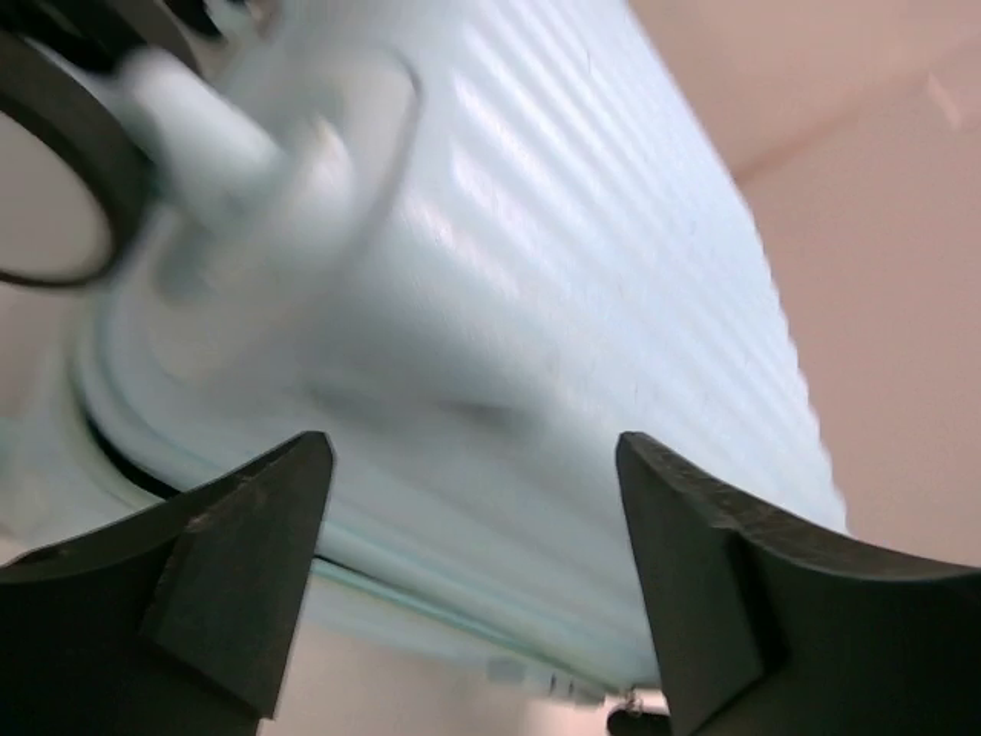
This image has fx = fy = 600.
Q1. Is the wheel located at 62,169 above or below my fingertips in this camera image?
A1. above

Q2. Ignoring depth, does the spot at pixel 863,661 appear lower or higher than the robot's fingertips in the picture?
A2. lower

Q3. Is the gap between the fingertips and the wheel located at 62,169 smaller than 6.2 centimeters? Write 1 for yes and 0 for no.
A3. 0

